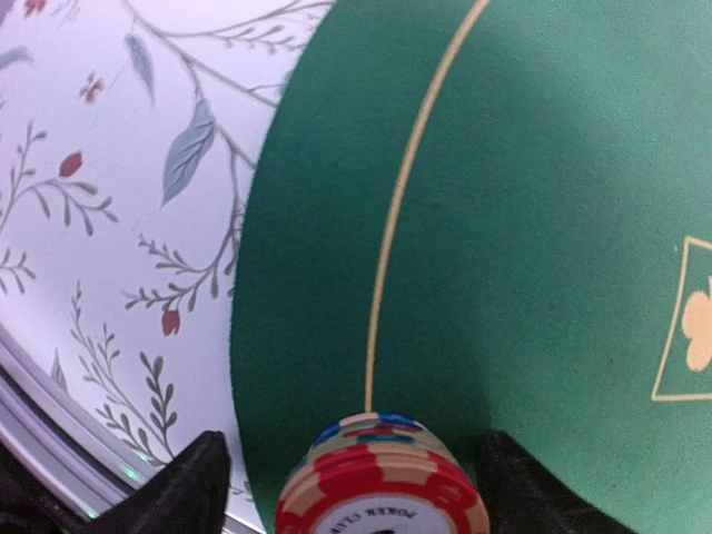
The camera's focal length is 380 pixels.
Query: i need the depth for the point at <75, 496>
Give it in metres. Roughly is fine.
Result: 0.10
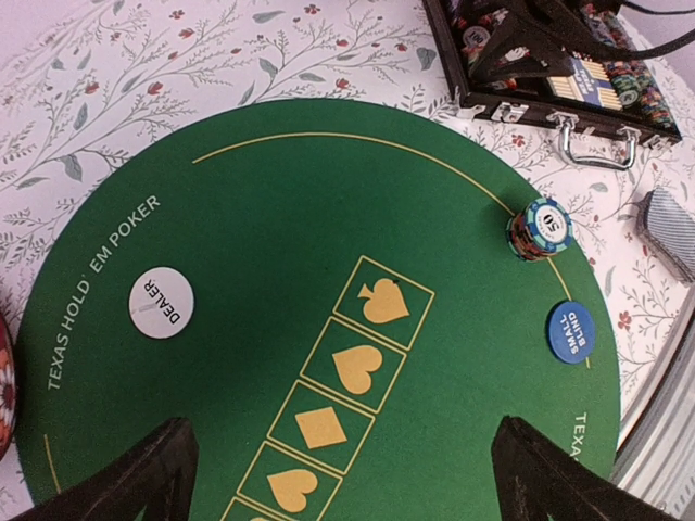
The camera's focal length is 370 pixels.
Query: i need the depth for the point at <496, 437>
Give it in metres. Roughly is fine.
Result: 0.09
